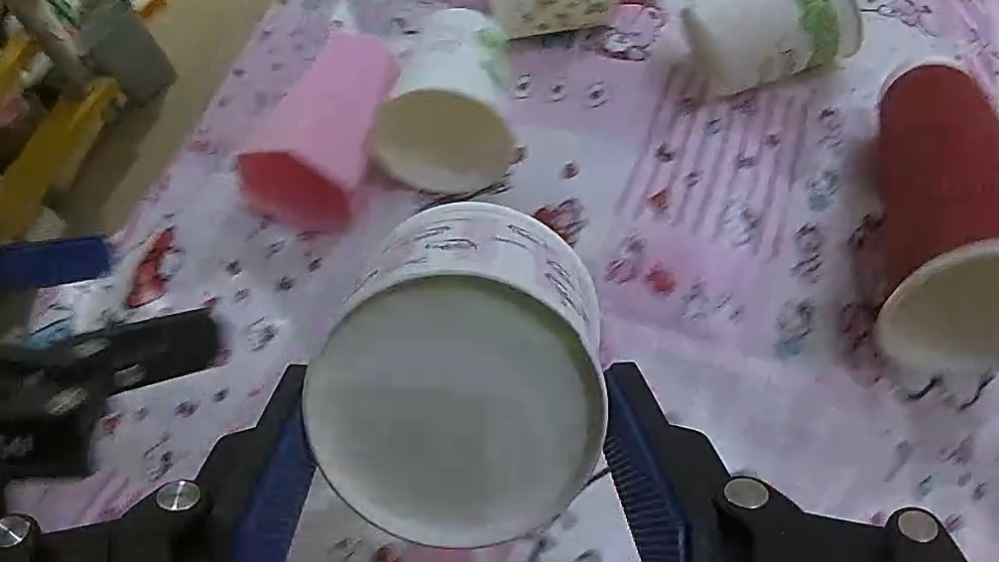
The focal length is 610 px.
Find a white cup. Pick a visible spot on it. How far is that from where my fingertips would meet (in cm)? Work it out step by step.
Where the fingertips would meet: pixel (466, 390), depth ≈ 12.9 cm
White cup: pixel (438, 137), depth ≈ 29.3 cm
Forward = object depth − fingertip depth = 29.3 − 12.9 = 16.4 cm
Right of the fingertips ≈ -1.2 cm
Down from the fingertips ≈ -7.7 cm
Total distance = √(forward² + right² + down²) = √(16.4² + (-1.2)² + (-7.7)²) = 18.2 cm
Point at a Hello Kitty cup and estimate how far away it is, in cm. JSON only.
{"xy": [455, 392], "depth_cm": 9.8}
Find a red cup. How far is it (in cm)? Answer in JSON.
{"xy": [979, 275], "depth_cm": 15.3}
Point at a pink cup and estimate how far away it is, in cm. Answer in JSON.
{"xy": [301, 168], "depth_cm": 27.3}
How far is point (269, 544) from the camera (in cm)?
8.0
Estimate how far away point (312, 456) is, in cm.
10.6
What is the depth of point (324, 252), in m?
0.311
